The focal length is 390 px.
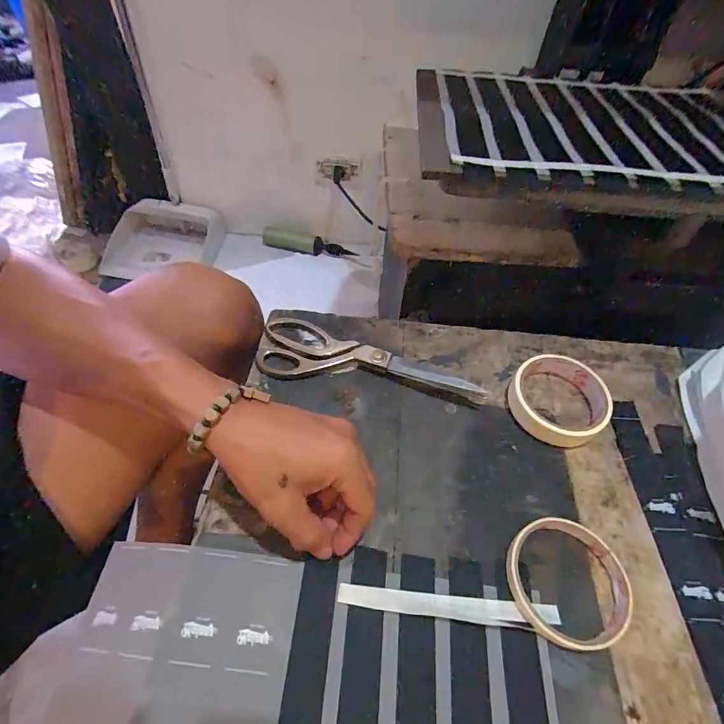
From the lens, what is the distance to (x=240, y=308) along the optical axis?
0.412m

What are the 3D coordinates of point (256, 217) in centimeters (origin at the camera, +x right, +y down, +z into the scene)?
(-32.4, -44.2, 120.6)

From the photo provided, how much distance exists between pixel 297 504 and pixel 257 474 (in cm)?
3.3

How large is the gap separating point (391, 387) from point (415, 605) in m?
0.184

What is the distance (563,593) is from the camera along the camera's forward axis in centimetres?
29.6

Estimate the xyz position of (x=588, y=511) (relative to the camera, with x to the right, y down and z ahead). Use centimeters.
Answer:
(19.2, 12.7, 33.6)

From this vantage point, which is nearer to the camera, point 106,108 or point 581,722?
point 581,722

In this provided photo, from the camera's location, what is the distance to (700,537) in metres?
0.324

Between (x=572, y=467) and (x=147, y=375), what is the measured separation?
1.174ft

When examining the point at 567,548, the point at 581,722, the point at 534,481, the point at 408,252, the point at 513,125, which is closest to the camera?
the point at 581,722

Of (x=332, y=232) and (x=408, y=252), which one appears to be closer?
(x=408, y=252)

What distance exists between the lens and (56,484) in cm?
34.5

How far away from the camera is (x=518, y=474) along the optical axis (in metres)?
0.350

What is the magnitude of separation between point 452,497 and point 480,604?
78 mm

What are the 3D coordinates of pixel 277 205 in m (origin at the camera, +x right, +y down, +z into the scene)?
(-0.246, -0.457, 1.150)

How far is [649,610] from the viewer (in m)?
0.291

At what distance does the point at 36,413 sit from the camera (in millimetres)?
336

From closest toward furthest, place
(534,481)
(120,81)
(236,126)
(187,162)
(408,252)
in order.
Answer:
(534,481)
(408,252)
(120,81)
(236,126)
(187,162)

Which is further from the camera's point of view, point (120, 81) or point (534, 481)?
point (120, 81)

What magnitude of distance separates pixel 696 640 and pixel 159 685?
366 millimetres

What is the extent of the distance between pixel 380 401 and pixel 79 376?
0.792 ft

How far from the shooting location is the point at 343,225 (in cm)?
112.0

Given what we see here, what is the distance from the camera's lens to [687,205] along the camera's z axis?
0.347 m
